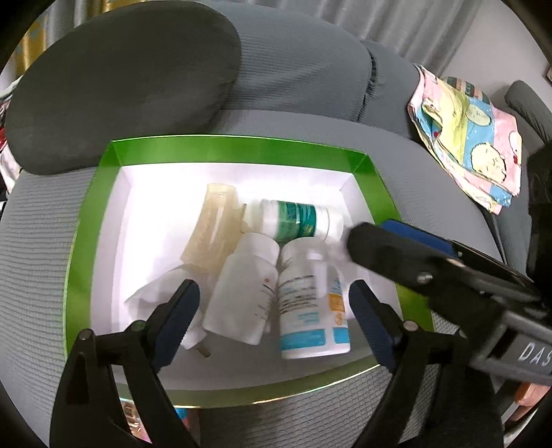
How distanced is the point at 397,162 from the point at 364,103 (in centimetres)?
17.8

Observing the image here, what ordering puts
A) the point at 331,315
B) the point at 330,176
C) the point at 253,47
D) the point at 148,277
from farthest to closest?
the point at 253,47 → the point at 330,176 → the point at 148,277 → the point at 331,315

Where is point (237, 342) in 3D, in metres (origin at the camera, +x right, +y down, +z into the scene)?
(-0.032, 0.094, 0.150)

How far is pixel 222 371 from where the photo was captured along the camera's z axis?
5.29 inches

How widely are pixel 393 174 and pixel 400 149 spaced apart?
13.8cm

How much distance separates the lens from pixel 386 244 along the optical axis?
0.071m

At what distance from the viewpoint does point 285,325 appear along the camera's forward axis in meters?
0.132

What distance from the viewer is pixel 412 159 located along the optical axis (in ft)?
1.357

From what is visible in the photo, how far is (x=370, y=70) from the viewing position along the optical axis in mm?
365

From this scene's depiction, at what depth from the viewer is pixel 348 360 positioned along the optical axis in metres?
0.161

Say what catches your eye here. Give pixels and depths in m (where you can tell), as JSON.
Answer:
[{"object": "plain white bottle", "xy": [245, 296], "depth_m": 0.135}, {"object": "blue-and-orange-labelled bottle", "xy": [311, 310], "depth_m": 0.130}, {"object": "green-labelled bottle", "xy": [297, 221], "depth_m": 0.179}, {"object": "grey sofa seat", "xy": [431, 193], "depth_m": 0.365}, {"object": "cream brush", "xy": [214, 238], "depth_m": 0.168}, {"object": "green-rimmed white box", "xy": [93, 221]}]

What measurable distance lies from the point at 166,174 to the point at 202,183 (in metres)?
0.040

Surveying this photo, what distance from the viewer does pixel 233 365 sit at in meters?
0.139

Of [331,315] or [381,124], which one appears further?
[381,124]

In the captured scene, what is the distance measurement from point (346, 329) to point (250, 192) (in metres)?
0.163

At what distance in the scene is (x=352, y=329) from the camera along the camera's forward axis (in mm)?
179

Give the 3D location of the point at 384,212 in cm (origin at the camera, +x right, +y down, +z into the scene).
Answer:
(10.5, -1.3, 18.8)

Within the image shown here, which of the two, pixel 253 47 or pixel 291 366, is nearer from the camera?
pixel 291 366
